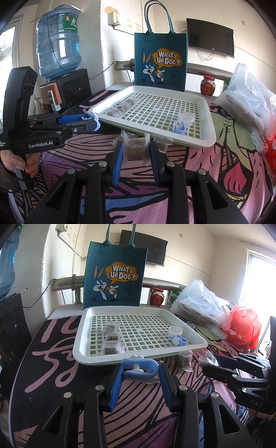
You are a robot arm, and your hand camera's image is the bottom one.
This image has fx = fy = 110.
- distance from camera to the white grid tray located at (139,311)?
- The white grid tray located at (139,311) sits about 401mm away.
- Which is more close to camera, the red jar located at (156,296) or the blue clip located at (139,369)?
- The blue clip is closer to the camera.
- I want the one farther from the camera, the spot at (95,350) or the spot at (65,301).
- The spot at (65,301) is the farther one.
